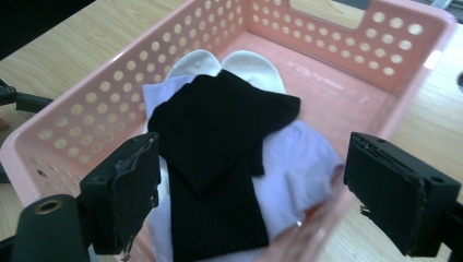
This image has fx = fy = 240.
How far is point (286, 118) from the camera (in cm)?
22.9
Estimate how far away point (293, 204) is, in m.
0.188
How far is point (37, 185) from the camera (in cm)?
15.3
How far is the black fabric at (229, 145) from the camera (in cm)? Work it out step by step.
Actual size ≈ 15.1 cm
Opposite edges: (216, 77), (250, 248)
Size in the image = √((250 − 216)² + (248 − 77)²) = 174 px
Distance = focal length × actual size / size in the image = 240 × 15.1 / 174 = 20.8 cm
